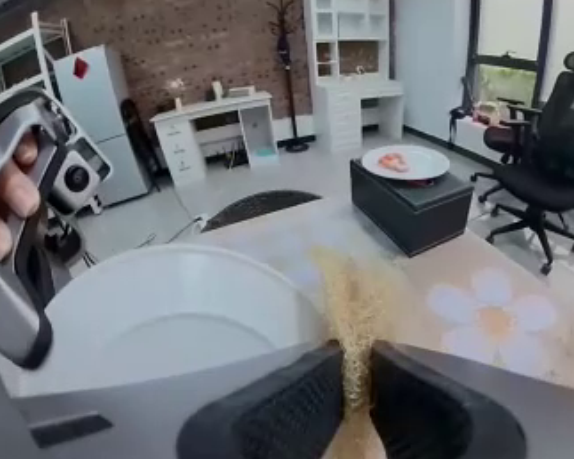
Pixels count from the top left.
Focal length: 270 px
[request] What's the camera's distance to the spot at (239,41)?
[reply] The depth is 265.8 centimetres.
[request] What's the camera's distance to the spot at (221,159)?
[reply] The depth is 328.8 centimetres.
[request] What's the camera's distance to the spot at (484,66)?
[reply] The depth is 203.3 centimetres.
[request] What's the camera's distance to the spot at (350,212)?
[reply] The depth is 52.6 centimetres.
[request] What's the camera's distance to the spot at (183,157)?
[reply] The depth is 274.9 centimetres.
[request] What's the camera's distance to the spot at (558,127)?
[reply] The depth is 105.2 centimetres.
